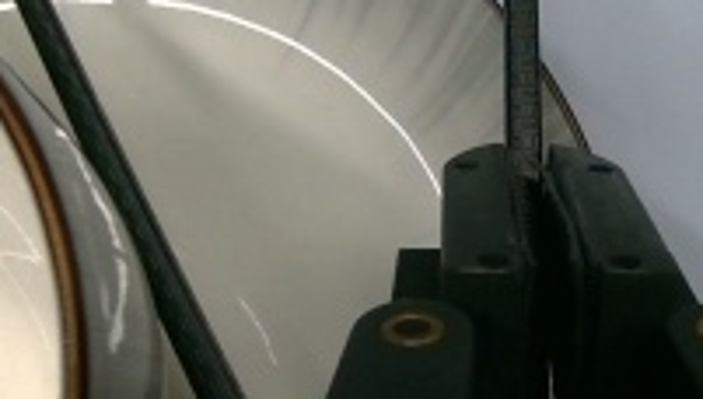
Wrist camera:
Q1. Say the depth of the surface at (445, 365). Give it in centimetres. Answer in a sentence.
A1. From the lens, the surface at (445, 365) is about 6.6 cm away.

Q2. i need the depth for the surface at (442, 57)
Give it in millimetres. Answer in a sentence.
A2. The range from the camera to the surface at (442, 57) is 130 mm.

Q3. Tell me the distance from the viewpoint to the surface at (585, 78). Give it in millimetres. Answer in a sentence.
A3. From the viewpoint of this photo, the surface at (585, 78) is 152 mm away.

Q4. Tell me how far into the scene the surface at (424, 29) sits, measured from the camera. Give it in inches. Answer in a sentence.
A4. The surface at (424, 29) sits 5.1 in from the camera.

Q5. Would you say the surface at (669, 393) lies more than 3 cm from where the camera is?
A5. yes

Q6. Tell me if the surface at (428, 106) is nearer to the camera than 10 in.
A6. yes

